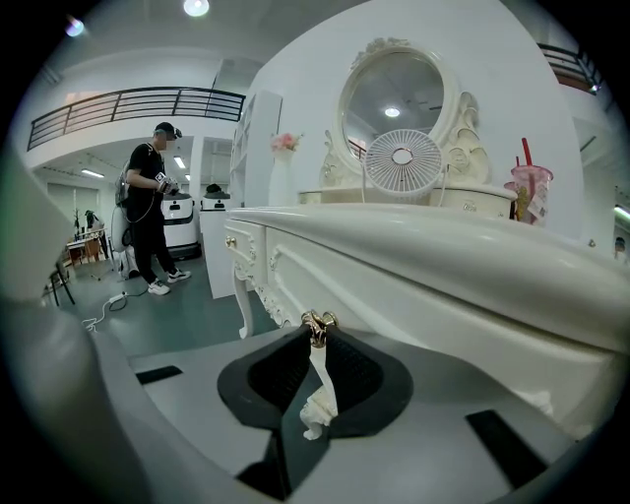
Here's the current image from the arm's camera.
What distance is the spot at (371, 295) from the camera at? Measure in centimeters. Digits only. 8.6
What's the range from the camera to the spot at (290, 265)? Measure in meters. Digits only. 0.194
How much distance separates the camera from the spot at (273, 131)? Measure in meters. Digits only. 1.057
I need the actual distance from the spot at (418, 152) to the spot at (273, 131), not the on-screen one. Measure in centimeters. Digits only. 135.3
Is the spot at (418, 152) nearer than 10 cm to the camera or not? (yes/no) No
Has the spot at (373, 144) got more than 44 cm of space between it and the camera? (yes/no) No
